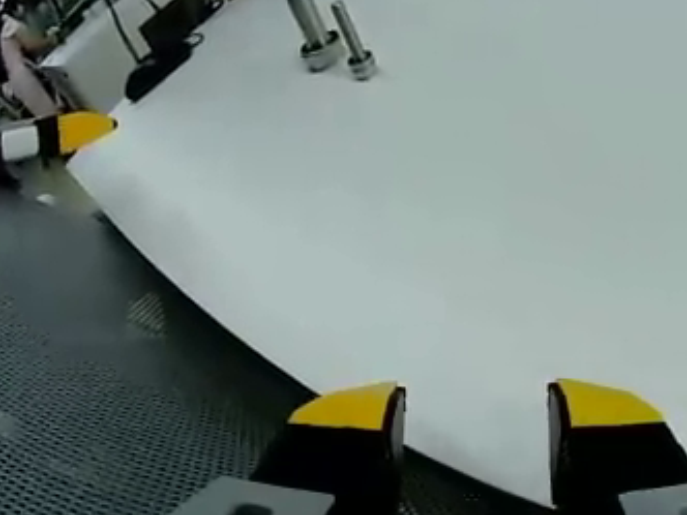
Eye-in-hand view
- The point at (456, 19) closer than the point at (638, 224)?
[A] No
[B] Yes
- A
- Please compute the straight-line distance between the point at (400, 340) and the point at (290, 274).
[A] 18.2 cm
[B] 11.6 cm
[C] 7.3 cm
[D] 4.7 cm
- C
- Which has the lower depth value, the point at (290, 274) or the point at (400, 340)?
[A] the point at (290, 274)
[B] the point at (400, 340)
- B
